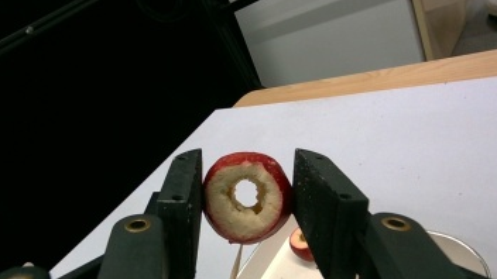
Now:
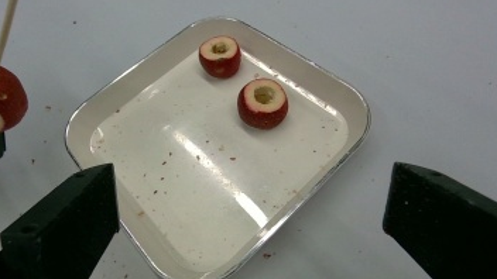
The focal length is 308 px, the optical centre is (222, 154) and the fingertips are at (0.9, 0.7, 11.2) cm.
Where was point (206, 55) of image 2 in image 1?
[297, 245]
